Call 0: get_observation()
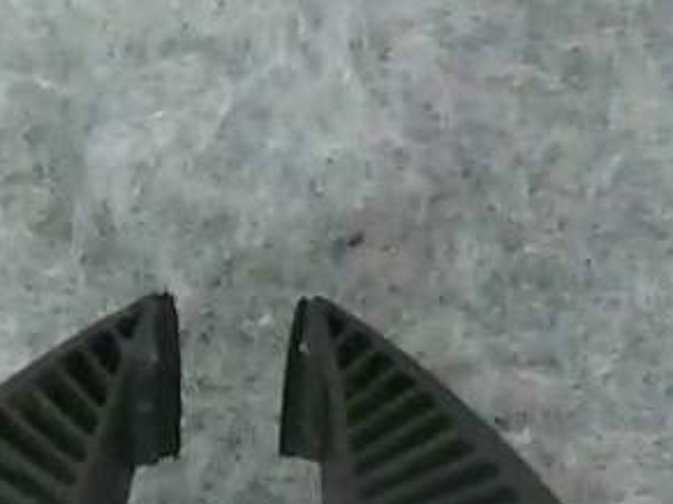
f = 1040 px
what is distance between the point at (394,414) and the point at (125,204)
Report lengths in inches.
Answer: ~2.1 inches
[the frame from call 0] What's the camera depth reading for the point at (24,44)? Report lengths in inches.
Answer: ~5.5 inches
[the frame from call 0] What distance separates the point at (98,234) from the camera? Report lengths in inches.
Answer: ~5.6 inches
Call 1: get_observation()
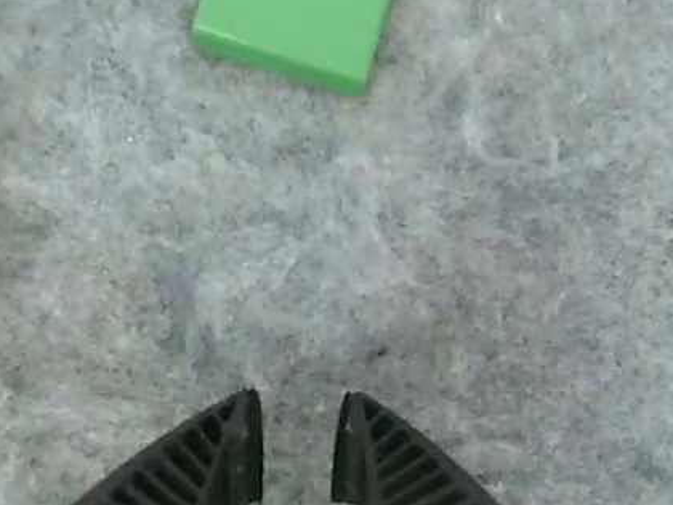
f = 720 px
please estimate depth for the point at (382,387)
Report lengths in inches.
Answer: ~5.8 inches
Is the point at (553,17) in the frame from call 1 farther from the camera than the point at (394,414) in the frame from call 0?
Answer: yep
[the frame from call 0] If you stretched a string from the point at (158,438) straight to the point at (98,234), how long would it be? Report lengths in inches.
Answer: ~1.4 inches
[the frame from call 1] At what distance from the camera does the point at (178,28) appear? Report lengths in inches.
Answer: ~6.0 inches
